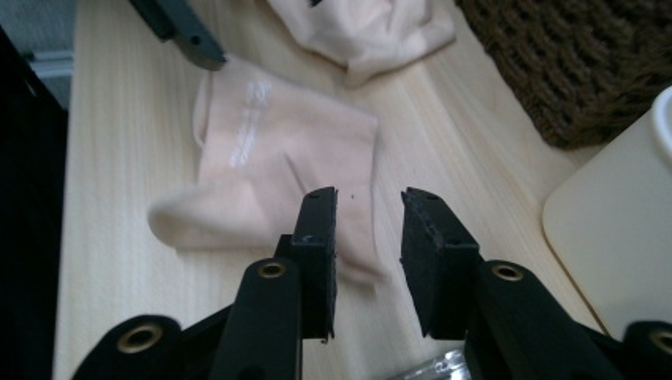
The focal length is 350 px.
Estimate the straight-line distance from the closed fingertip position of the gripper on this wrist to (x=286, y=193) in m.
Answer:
0.045

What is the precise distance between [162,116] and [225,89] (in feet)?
0.165

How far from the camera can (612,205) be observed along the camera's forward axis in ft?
0.432

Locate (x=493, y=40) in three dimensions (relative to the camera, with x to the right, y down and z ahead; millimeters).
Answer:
(103, -98, 224)

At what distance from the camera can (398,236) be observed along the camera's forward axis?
0.547ft

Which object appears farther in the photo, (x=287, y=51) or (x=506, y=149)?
(x=287, y=51)

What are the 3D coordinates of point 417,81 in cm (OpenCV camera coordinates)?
(5.2, -6.9, 21.8)

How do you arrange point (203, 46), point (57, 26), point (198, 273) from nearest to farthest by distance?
1. point (203, 46)
2. point (198, 273)
3. point (57, 26)

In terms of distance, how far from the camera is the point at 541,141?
0.663 feet

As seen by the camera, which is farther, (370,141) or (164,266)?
(370,141)

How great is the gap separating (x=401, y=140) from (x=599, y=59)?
0.327 ft

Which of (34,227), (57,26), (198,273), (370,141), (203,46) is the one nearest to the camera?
(203,46)

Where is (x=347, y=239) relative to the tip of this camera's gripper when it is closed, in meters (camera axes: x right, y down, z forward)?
(-0.003, 0.017, 0.048)

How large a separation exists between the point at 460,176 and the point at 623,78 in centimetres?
8.2

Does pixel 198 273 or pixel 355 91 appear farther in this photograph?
pixel 355 91

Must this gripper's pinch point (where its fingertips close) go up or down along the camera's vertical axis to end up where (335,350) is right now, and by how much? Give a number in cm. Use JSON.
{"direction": "down", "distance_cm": 5.9}

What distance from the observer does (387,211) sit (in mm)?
173

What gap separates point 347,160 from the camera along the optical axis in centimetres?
17.5

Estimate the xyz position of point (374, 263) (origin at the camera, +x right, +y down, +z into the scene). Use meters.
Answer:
(0.018, 0.034, 0.159)

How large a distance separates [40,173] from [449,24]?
0.296 meters

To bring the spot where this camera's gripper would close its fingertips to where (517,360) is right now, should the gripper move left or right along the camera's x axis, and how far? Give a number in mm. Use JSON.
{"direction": "right", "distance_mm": 18}

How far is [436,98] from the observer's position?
212 mm

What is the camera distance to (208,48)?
0.407 feet

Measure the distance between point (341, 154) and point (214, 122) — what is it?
6.3 centimetres

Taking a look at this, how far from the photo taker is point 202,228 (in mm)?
143

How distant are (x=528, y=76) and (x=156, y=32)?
19.7 cm

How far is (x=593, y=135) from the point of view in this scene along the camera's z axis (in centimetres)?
19.1
